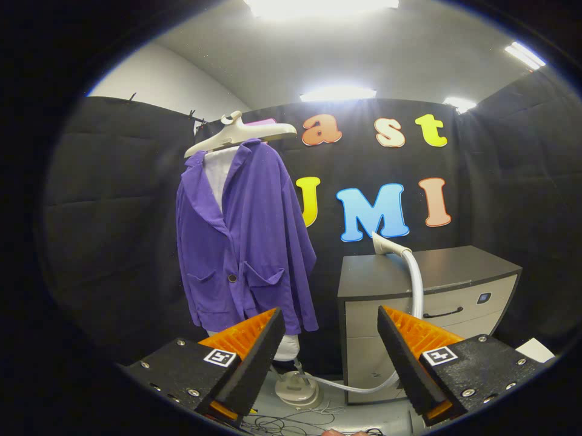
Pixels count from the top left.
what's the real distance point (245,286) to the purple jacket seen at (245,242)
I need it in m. 0.118 m
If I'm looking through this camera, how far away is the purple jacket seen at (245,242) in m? 0.450 m
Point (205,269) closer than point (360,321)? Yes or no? no
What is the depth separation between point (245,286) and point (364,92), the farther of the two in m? 1.915 m
